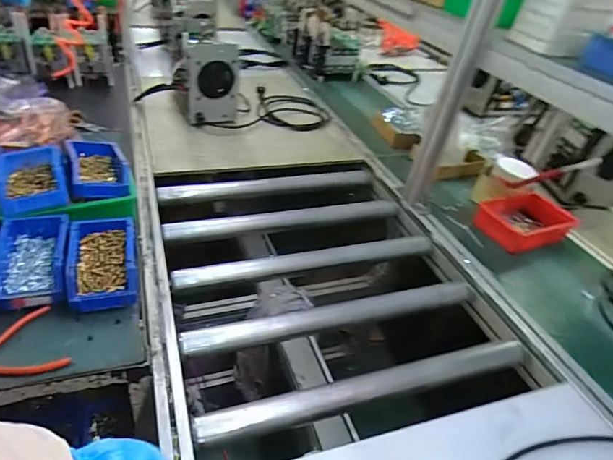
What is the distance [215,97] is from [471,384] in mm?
1043

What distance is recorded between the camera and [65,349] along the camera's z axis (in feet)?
1.924

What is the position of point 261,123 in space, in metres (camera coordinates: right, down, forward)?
(-0.149, -0.347, 1.334)

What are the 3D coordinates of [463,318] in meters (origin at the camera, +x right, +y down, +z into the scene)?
(0.551, 0.313, 1.510)

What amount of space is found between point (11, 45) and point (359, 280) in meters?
1.327

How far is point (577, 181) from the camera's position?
1.130 metres

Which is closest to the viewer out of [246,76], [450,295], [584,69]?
[584,69]

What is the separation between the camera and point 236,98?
52.35 inches

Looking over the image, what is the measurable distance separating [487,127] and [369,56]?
0.702m

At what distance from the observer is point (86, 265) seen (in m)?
0.645

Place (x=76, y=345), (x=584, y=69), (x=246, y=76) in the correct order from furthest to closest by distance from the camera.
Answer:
1. (x=246, y=76)
2. (x=584, y=69)
3. (x=76, y=345)

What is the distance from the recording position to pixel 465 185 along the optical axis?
1.196m

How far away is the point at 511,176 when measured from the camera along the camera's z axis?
110.7cm

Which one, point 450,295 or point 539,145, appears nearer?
point 450,295

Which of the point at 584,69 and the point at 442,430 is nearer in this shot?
the point at 442,430

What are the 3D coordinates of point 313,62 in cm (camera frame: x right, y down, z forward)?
(2.5, -69.7, 172.3)

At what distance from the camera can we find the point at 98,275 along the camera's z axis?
64.6cm

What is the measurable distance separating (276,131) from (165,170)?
40.4 cm

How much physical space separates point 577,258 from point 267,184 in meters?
0.755

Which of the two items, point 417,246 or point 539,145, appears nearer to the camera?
point 417,246

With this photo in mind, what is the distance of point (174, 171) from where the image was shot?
1045 millimetres

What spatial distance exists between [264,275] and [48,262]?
397 mm

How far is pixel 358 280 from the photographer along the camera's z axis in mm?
1222
